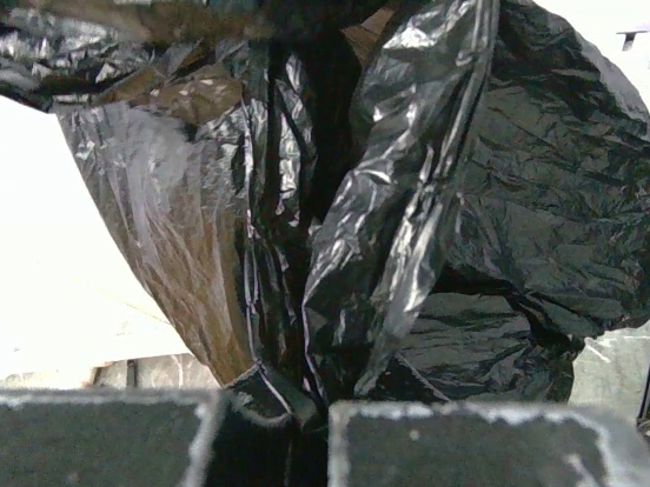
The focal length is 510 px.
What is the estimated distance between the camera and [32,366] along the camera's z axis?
61.6 cm

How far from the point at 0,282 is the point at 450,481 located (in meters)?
0.779

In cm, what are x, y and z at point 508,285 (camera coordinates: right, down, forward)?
(6.5, 1.5, 17.6)

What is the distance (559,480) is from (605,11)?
56.0cm

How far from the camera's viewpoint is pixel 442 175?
0.285 ft

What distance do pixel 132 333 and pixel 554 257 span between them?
20.12 inches

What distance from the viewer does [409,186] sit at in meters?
0.087

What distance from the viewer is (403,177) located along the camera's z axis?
0.286 ft

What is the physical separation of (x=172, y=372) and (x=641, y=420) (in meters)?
0.414

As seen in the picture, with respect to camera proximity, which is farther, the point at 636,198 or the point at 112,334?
the point at 112,334

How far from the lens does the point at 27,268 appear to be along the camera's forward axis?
0.705 meters

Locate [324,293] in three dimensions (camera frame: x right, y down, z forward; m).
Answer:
(0.000, 0.009, 0.089)

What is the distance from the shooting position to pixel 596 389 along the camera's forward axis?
1.053 ft

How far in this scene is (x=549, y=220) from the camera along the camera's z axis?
7.18 inches

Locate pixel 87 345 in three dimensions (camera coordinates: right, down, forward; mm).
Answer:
(-255, 110, 572)

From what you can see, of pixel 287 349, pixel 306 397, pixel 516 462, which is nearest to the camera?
pixel 516 462

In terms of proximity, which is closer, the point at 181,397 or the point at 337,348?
the point at 181,397

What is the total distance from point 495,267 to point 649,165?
86 millimetres

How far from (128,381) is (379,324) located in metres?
0.523

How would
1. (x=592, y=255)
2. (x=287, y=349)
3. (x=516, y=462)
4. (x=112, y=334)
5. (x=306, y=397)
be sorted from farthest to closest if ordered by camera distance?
1. (x=112, y=334)
2. (x=592, y=255)
3. (x=287, y=349)
4. (x=306, y=397)
5. (x=516, y=462)

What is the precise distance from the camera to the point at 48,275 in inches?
28.56

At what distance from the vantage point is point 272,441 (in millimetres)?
44

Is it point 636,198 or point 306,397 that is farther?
point 636,198
